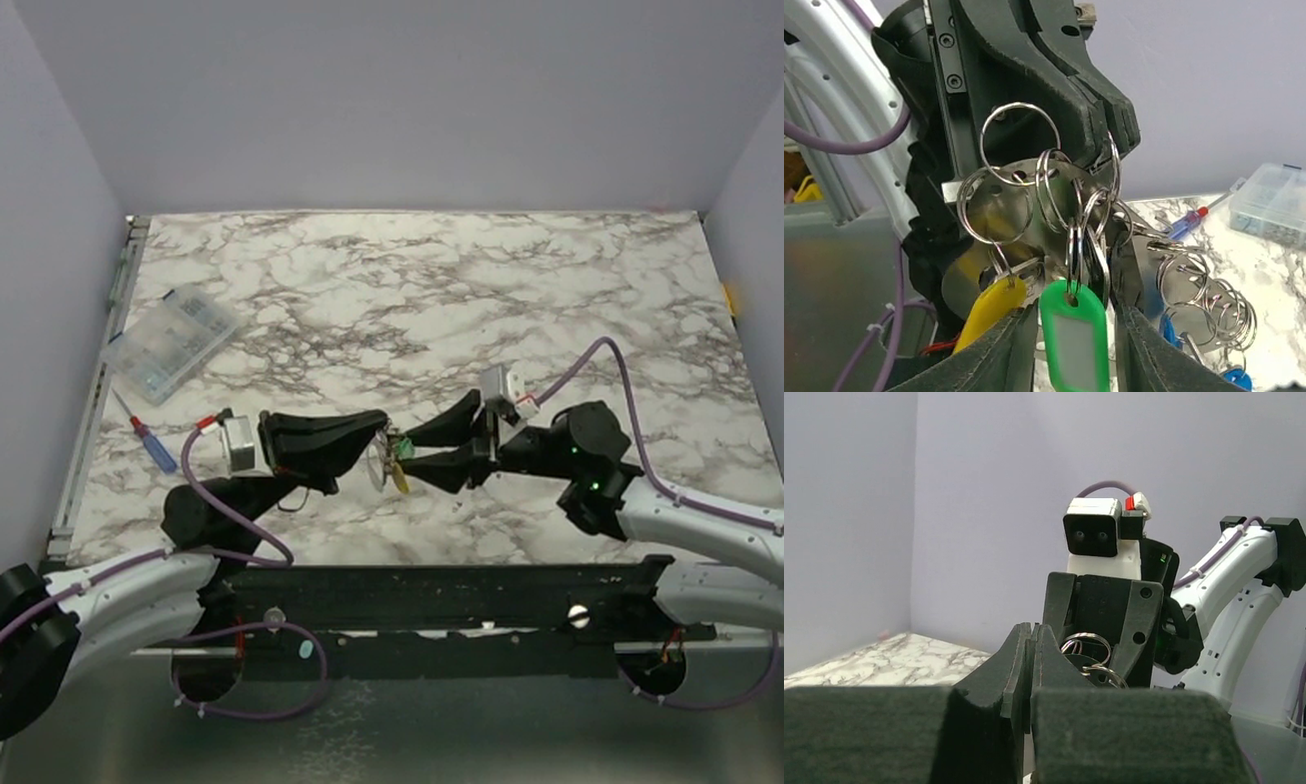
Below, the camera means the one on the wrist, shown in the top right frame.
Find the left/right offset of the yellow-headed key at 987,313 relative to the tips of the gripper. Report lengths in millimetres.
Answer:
left 26 mm
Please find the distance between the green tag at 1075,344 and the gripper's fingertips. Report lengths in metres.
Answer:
0.017 m
